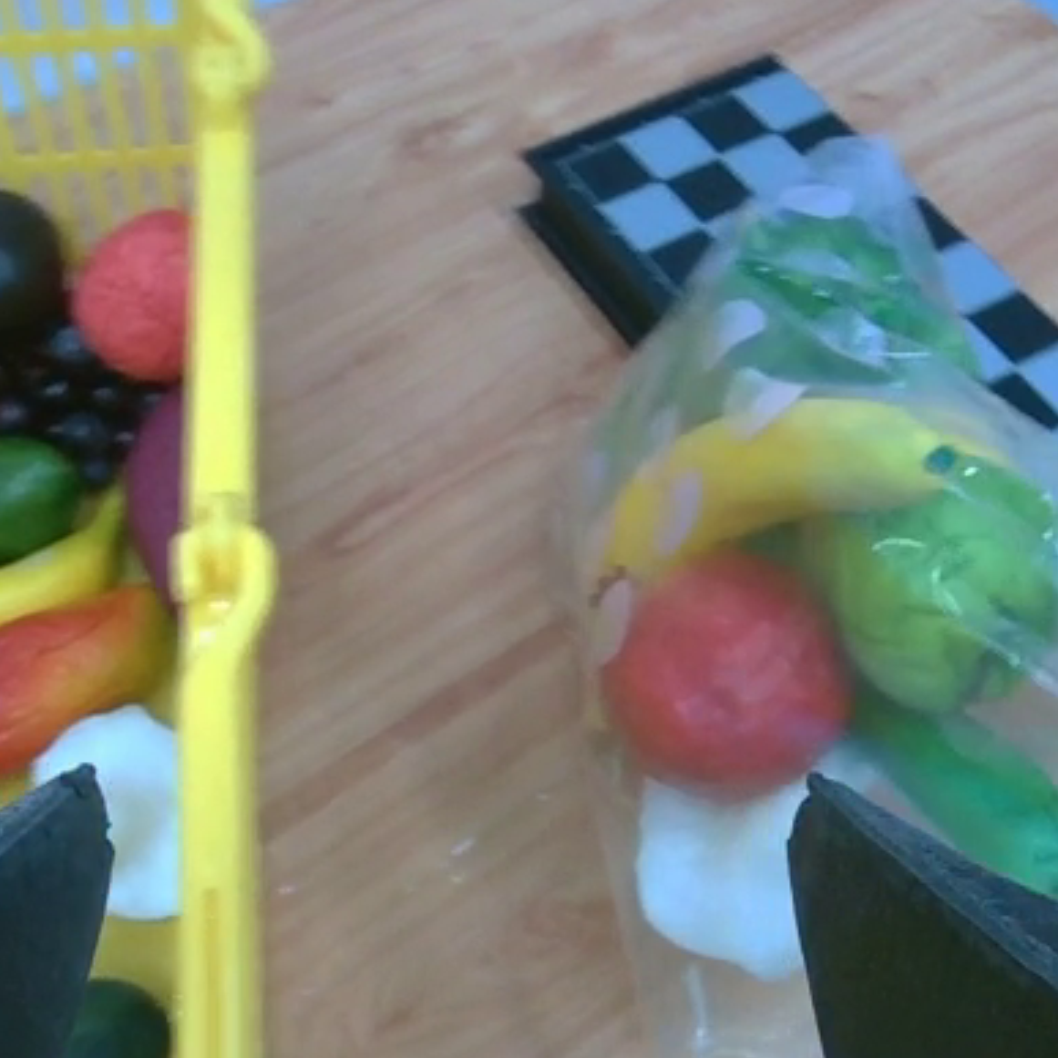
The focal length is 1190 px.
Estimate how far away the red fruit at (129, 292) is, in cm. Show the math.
Physical span ≈ 6.1 cm
Edges: (129, 220), (129, 375)
Apparent span = 375 - 220 = 155 px
Distance = focal length × physical span / apparent span = 1190 × 6.1 / 155 = 46.8 cm
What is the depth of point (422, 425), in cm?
56.1
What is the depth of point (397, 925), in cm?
45.3
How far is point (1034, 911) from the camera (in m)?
0.102
